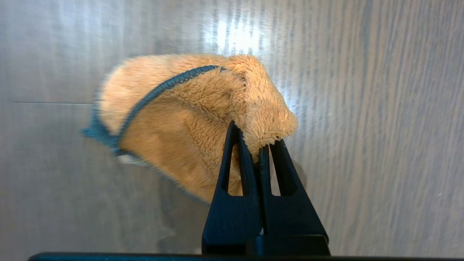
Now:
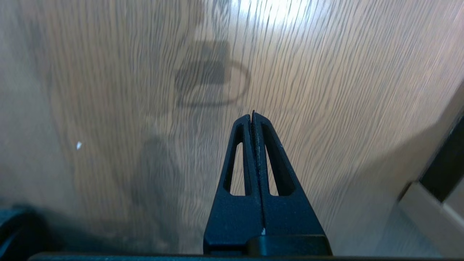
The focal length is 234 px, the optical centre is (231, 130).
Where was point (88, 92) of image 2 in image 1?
out of view
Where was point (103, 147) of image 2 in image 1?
out of view
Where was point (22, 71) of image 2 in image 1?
out of view
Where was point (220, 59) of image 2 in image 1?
out of view
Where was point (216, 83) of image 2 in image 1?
out of view
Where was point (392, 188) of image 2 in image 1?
out of view
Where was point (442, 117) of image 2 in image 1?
out of view
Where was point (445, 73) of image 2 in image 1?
out of view
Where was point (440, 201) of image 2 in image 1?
out of view
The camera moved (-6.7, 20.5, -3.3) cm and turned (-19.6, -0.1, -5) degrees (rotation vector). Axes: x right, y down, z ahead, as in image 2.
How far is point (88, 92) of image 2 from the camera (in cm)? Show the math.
Same point in image 1: out of view, so can't triangulate
Depth by eye ≈ 33.3 cm
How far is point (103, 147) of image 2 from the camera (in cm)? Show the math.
Same point in image 1: out of view, so can't triangulate
Depth by eye ≈ 37.7 cm
